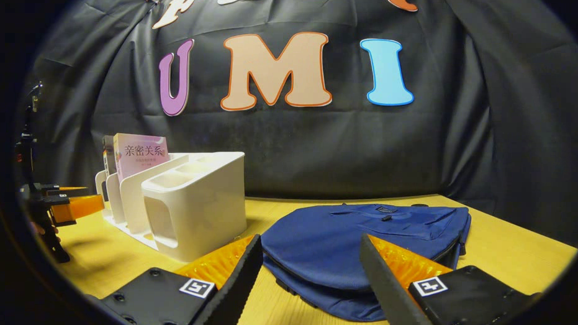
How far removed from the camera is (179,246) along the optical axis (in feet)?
0.814

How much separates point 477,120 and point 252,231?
852 mm

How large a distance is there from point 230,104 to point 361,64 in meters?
0.469

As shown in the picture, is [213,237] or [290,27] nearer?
[213,237]

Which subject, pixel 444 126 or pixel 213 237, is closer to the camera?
pixel 213 237

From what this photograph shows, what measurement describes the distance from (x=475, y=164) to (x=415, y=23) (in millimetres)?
664

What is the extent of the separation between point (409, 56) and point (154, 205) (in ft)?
2.675

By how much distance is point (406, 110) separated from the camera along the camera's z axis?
539 mm

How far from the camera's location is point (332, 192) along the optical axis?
2.177 feet

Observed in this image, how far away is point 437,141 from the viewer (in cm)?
53.5

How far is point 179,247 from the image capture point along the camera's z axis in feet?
0.815

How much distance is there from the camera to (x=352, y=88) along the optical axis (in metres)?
0.572

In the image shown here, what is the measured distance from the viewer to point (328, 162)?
638 millimetres

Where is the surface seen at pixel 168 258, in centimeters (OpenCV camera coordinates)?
(-22.1, 19.4, 26.3)

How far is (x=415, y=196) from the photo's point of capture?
607 millimetres

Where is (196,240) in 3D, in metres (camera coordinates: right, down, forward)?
(-0.149, 0.139, 0.266)

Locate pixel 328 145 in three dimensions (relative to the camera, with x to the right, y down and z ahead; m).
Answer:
(0.126, -0.064, 0.627)

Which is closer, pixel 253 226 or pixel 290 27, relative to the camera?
pixel 253 226

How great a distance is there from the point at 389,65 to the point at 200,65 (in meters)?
0.679

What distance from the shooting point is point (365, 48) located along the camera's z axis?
51.7 cm

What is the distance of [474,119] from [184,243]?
91.8cm
